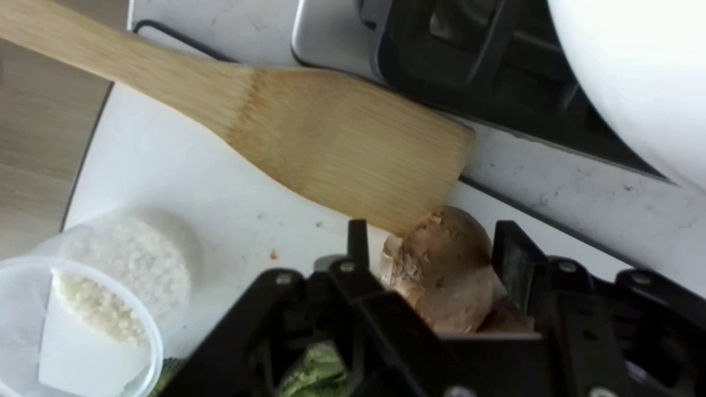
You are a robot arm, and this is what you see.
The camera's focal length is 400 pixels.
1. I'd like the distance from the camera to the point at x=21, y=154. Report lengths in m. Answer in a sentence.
The point at x=21, y=154 appears at a camera distance of 1.156 metres.
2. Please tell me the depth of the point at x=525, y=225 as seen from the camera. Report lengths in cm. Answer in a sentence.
From the lens, the point at x=525, y=225 is about 20.4 centimetres away.
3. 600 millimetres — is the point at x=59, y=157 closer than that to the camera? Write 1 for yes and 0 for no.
0
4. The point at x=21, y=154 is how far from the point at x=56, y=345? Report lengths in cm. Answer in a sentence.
Between the point at x=56, y=345 and the point at x=21, y=154, the distance is 124.5 centimetres.
